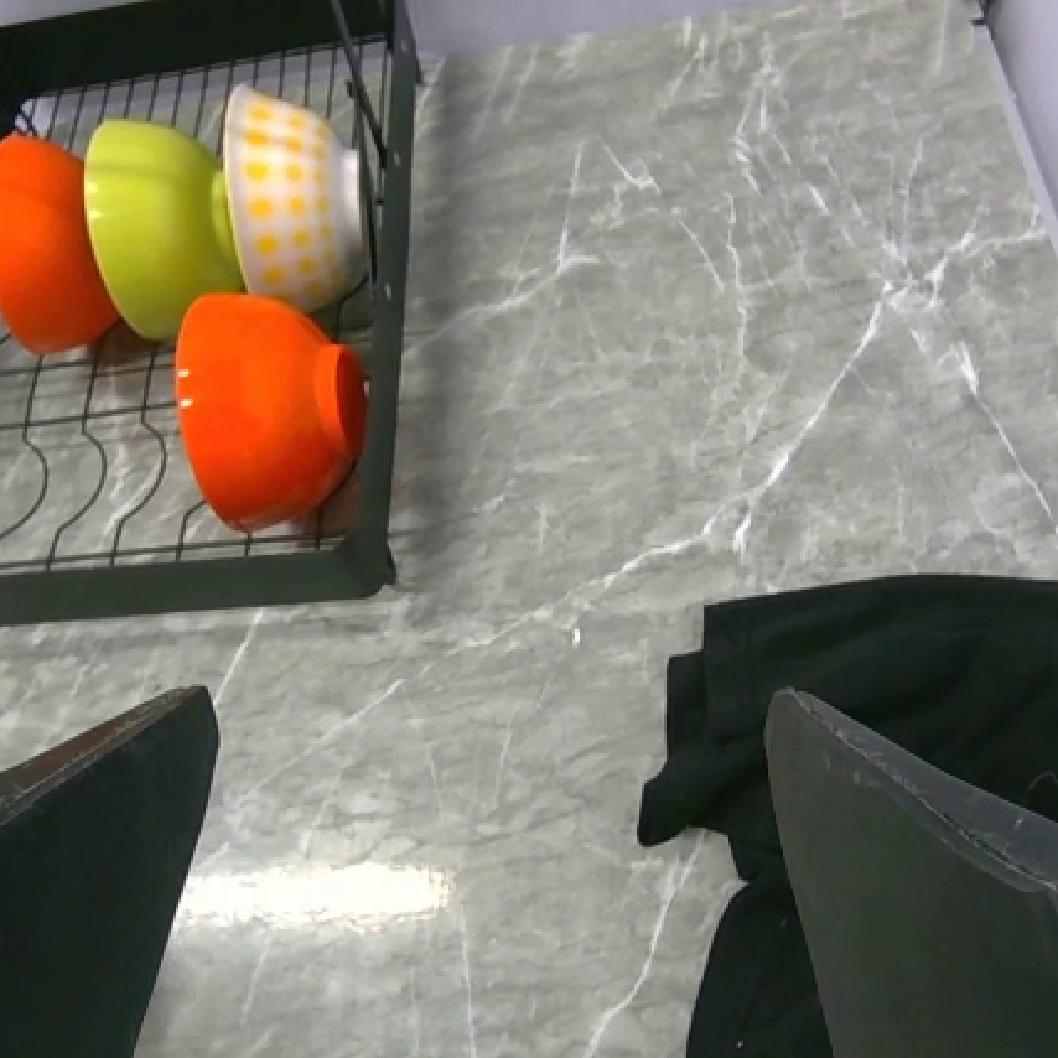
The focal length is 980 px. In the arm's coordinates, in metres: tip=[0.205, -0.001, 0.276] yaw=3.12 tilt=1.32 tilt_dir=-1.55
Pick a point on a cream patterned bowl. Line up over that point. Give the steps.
Cream patterned bowl: at (293, 179)
Spot straight below the gripper: (633, 920)
Error right in the image ≈ -0.137 m
Error up in the image ≈ 0.323 m
Image right, in the arm's axes = (cos(yaw), sin(yaw)) = (cos(3.12), sin(3.12)) = (-1.000, 0.022)
Image up, in the arm's axes = (-sin(yaw), cos(yaw)) = (-0.022, -1.000)
Move = error right * image right + error up * image up = -0.137 * (-1.000, 0.022) + 0.323 * (-0.022, -1.000) = (0.130, -0.326) m
New position = tip + move = (0.205, -0.001) + (0.130, -0.326) = (0.335, -0.327) m
Distance to move = sqrt(0.130^2 + (-0.326)^2) = 0.351 m
Lined up before the move (within 0.02 m)? 0.351 >= 0.02, so no
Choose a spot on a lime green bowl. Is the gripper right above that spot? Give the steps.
Lime green bowl: at (157, 196)
Spot straight below the gripper: (633, 920)
Error right in the image ≈ -0.210 m
Error up in the image ≈ 0.329 m
Image right, in the arm's axes = (cos(yaw), sin(yaw)) = (cos(3.12), sin(3.12)) = (-1.000, 0.022)
Image up, in the arm's axes = (-sin(yaw), cos(yaw)) = (-0.022, -1.000)
Move = error right * image right + error up * image up = -0.210 * (-1.000, 0.022) + 0.329 * (-0.022, -1.000) = (0.203, -0.334) m
New position = tip + move = (0.205, -0.001) + (0.203, -0.334) = (0.408, -0.335) m
Distance to move = sqrt(0.203^2 + (-0.334)^2) = 0.391 m
Lined up (within 0.02 m)? 0.391 >= 0.02, so no
